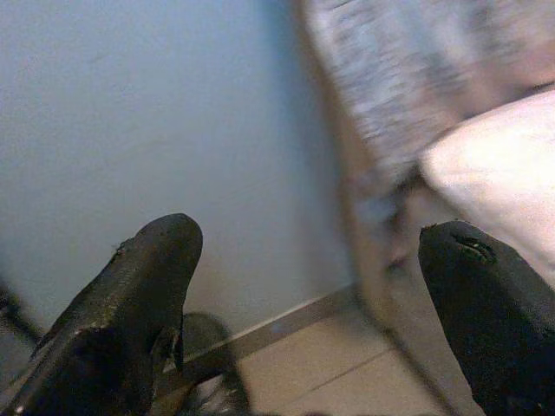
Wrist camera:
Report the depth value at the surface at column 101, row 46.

60.9 centimeters

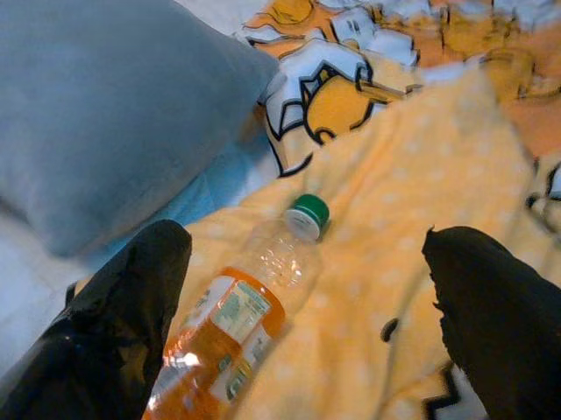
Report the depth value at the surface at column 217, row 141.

29.3 centimeters

